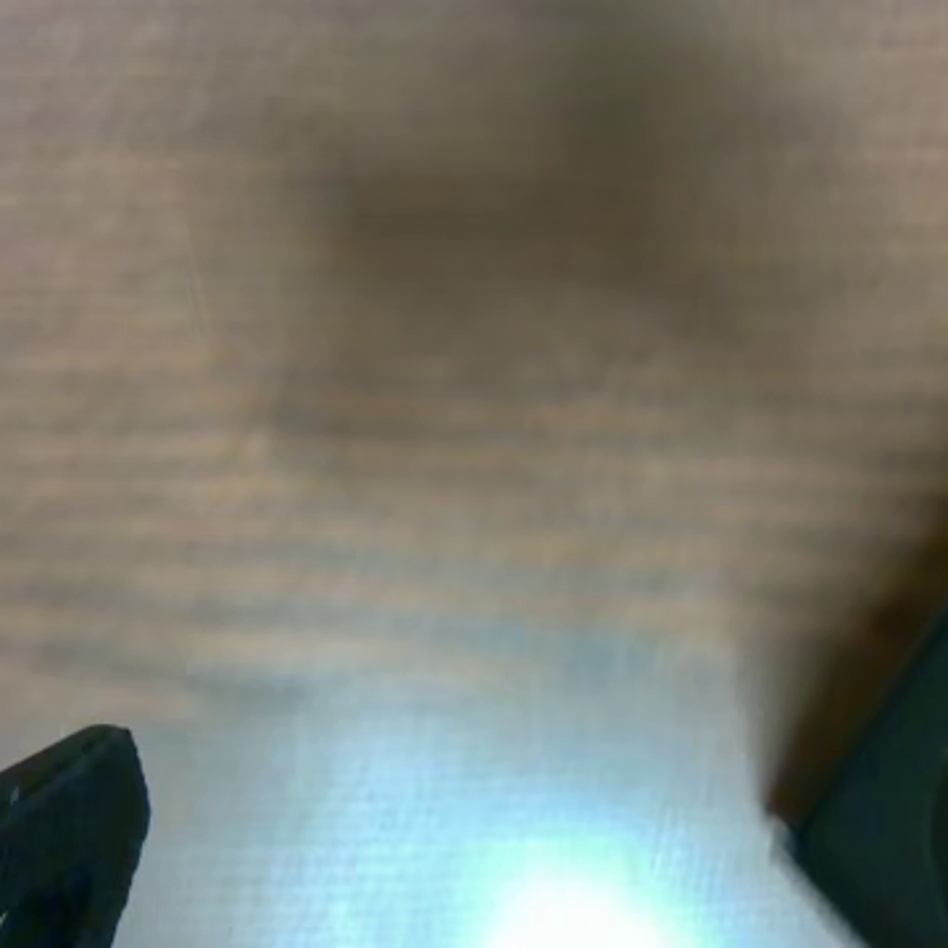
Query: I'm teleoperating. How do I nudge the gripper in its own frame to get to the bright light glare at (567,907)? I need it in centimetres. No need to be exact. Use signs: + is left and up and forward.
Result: (-1, -12, 7)
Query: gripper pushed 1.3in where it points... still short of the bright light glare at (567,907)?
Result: yes
